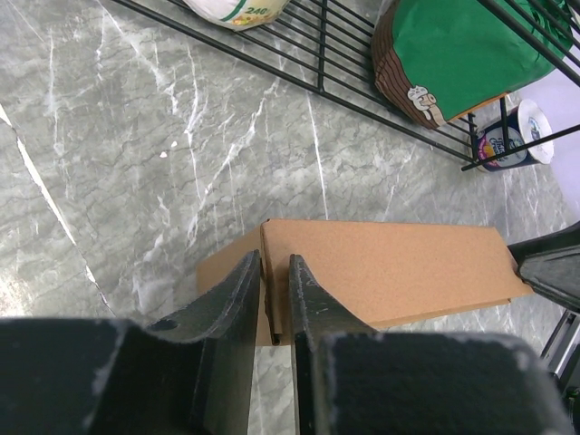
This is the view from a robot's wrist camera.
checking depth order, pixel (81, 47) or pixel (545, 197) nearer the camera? pixel (81, 47)
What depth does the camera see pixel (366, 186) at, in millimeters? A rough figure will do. 316 mm
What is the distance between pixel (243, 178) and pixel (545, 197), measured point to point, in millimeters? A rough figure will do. 464 mm
